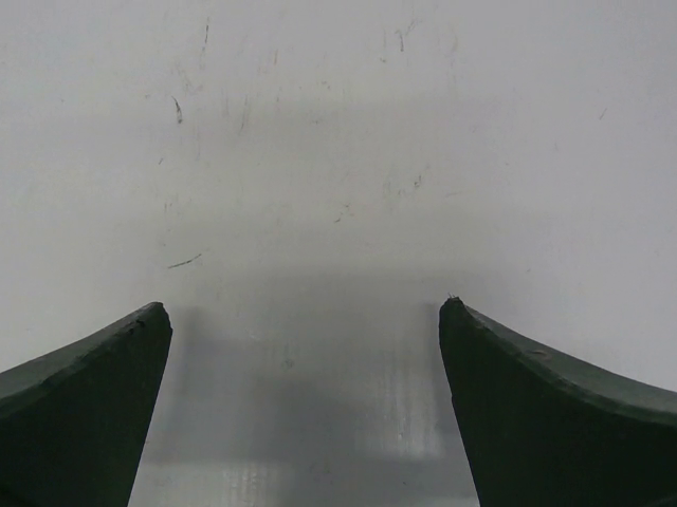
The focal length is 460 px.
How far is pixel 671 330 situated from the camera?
6.46 inches

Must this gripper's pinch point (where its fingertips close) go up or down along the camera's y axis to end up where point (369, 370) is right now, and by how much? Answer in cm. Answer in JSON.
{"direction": "down", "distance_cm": 2.3}

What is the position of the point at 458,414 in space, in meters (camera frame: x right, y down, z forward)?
(0.034, 0.047, 0.133)

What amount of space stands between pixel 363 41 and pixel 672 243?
14.8cm

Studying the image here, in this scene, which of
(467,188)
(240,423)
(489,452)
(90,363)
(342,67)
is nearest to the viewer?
(90,363)

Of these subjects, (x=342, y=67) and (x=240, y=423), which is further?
(x=342, y=67)

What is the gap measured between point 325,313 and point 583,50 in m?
0.16

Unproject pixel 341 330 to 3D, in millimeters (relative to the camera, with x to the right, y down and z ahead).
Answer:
(1, 28, 169)

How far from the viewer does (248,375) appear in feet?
0.54

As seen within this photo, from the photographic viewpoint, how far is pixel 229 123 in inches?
7.78

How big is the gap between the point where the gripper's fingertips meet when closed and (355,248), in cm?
4.0

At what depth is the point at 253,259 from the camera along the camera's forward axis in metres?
0.18

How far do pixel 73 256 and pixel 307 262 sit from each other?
0.321ft

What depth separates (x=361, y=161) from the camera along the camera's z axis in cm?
18.9

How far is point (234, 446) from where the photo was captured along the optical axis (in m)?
0.16

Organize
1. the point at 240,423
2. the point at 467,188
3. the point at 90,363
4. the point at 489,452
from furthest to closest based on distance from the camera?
the point at 467,188
the point at 240,423
the point at 489,452
the point at 90,363

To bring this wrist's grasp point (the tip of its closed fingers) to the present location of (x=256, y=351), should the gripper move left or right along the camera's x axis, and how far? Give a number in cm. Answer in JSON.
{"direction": "left", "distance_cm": 1.9}

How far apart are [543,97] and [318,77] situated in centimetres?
9.5

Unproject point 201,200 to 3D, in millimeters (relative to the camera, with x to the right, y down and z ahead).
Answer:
(-57, -22, 187)

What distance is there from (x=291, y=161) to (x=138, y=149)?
0.07 meters

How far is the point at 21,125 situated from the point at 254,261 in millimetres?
133

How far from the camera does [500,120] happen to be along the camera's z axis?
192 millimetres

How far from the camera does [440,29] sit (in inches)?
8.18

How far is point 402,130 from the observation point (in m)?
0.19

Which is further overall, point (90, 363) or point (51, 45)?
point (51, 45)

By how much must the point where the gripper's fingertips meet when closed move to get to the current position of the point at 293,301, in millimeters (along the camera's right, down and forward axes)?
(-6, -1, 24)

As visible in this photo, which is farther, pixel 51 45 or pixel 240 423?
pixel 51 45
